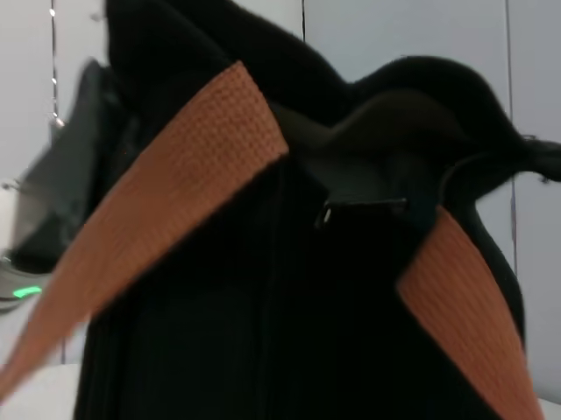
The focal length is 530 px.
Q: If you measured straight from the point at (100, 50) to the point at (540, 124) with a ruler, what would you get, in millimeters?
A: approx. 564 mm
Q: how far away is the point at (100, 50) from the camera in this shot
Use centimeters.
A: approx. 73.7 cm
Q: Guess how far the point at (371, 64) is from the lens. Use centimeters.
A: approx. 74.9 cm
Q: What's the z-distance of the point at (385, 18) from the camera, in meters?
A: approx. 0.726 m
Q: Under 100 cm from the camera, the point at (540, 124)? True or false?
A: true
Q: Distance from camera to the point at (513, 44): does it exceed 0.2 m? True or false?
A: true
